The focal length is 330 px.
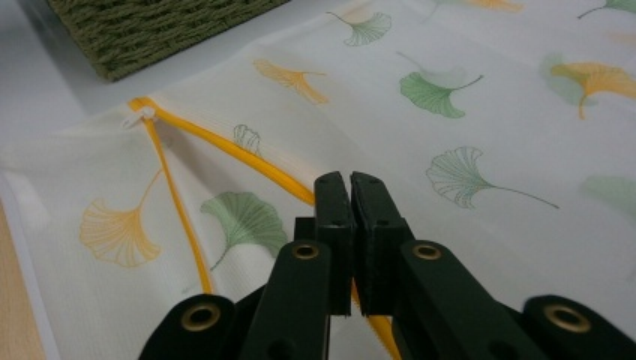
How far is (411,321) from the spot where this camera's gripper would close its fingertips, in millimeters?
51

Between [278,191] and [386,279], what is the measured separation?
0.114m

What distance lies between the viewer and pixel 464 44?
0.255 meters

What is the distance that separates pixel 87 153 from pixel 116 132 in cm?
2.2

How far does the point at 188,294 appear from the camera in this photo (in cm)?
15.2

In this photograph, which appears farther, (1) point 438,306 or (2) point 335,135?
(2) point 335,135

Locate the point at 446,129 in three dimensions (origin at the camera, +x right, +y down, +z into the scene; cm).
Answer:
(8.0, -3.1, 20.3)

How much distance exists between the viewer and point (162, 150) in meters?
0.207

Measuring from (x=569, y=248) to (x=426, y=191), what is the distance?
0.230 feet

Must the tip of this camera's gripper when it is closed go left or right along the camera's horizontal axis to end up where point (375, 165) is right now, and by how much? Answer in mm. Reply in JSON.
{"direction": "right", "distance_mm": 25}

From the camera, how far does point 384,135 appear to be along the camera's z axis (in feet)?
0.668

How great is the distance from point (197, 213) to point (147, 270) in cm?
3.7

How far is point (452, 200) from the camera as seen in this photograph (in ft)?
0.570

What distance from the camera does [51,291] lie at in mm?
157

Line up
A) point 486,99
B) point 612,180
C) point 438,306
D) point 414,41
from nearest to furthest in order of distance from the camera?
point 438,306, point 612,180, point 486,99, point 414,41

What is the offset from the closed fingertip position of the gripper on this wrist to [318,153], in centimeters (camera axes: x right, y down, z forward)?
(-0.8, -2.2, 8.5)

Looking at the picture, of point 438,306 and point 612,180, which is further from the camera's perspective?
point 612,180

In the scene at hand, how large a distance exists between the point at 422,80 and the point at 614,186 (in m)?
0.127

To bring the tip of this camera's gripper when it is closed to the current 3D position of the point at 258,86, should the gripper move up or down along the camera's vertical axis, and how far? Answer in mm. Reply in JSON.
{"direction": "up", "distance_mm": 76}

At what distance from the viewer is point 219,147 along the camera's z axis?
0.673 ft

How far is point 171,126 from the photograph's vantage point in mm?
219

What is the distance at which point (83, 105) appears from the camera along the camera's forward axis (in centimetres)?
24.4

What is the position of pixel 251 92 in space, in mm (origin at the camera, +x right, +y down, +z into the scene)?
(-48, -63, 236)

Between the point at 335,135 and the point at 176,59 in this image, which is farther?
the point at 176,59

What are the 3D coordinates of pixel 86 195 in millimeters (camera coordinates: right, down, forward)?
(-136, 9, 190)

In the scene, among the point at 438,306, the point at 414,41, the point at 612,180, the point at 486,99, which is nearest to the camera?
the point at 438,306

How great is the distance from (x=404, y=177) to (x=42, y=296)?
192mm
